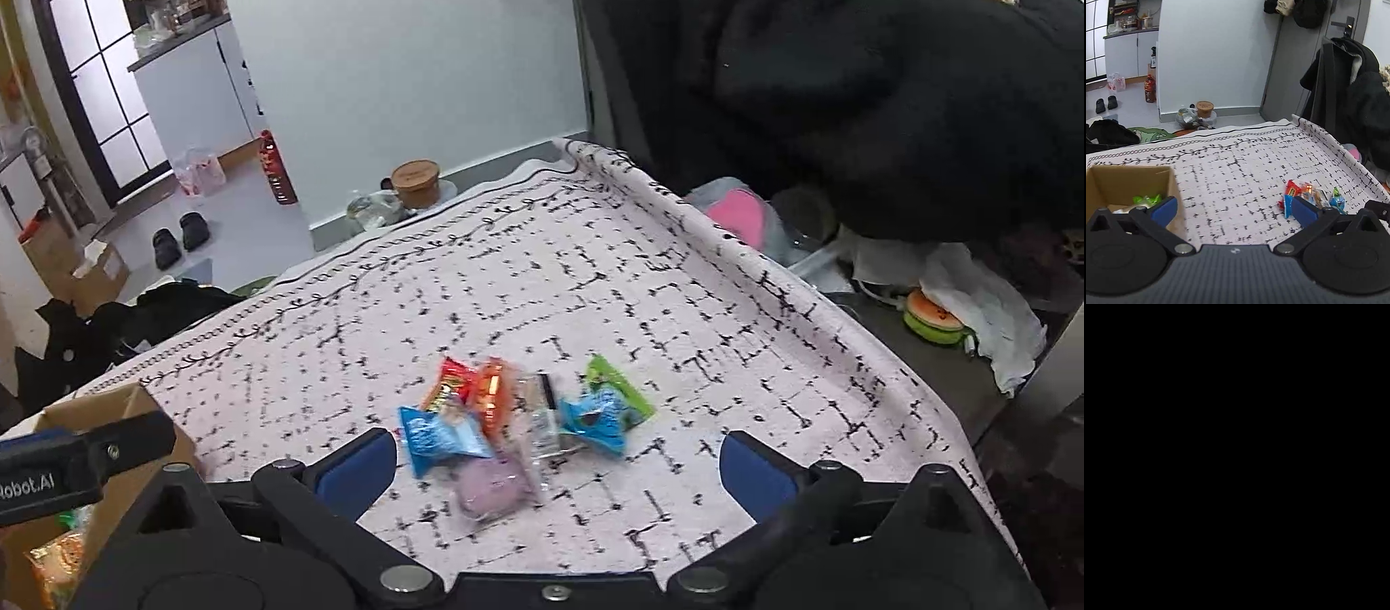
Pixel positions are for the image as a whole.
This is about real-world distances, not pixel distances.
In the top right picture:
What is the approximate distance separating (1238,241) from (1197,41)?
1.23 m

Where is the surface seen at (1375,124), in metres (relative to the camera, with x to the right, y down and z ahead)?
(0.367, -0.075, 0.353)

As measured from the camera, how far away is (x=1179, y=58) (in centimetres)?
105.8

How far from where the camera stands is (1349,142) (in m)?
0.45

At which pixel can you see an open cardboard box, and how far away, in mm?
[1120, 184], 232 mm

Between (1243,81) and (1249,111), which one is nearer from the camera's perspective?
(1243,81)

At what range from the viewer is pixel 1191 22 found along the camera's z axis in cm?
90.8

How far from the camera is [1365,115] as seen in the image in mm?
371

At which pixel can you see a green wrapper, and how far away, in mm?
[1149,200], 239 mm

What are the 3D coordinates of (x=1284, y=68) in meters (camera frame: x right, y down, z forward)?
(0.355, -0.640, 1.204)

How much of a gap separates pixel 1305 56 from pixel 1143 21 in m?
2.04

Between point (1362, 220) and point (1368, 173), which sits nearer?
point (1362, 220)

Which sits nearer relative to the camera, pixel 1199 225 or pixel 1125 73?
pixel 1199 225

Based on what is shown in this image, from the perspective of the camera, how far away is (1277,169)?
385mm

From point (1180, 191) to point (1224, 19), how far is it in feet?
3.94

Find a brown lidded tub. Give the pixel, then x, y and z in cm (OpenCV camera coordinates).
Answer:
(1205, 108), at (-23.6, -31.0, 121.5)

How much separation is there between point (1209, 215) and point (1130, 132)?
0.95 metres

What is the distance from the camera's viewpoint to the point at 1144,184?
0.24 m

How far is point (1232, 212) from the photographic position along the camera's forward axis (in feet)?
0.97

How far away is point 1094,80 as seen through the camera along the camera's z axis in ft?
6.28
